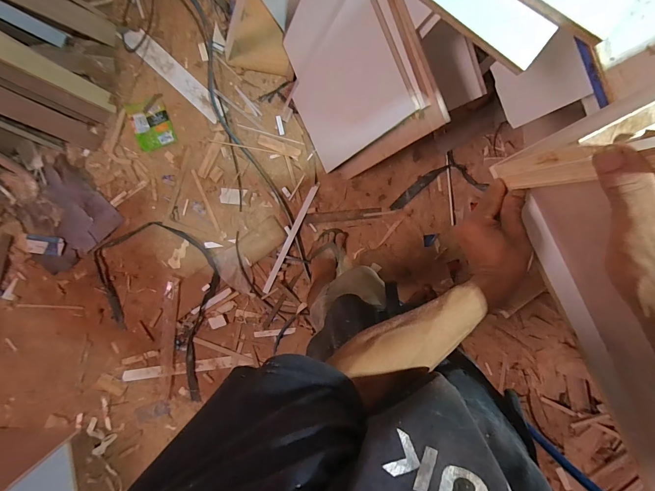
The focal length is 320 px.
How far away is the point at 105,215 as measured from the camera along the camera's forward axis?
4.273 ft

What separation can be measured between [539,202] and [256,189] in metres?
1.020

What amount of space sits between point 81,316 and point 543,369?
6.047ft

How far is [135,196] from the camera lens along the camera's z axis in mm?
1273

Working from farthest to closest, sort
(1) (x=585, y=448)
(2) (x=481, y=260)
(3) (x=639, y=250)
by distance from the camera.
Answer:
(1) (x=585, y=448) > (2) (x=481, y=260) > (3) (x=639, y=250)

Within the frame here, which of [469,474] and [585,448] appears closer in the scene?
[469,474]

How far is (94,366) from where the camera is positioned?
4.673 ft

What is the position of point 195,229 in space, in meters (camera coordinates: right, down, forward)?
(-0.525, -0.063, 1.280)

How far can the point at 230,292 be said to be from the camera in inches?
51.45

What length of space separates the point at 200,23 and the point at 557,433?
2067mm

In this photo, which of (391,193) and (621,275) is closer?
(621,275)

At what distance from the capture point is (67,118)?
3.978 ft

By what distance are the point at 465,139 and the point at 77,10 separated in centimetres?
147.0

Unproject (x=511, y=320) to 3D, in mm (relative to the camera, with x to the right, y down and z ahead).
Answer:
(693, 283, 1212)

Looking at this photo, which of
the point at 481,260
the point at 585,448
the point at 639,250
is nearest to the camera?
the point at 639,250

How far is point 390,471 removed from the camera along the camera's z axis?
19.9 cm

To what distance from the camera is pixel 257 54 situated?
119.5 centimetres

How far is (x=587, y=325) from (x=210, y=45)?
1.383 metres

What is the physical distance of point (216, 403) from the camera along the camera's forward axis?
0.913ft

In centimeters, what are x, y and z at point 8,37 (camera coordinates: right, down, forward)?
(-100.3, -65.6, 101.5)

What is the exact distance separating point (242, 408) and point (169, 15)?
1.468 m

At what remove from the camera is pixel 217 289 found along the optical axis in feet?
4.280
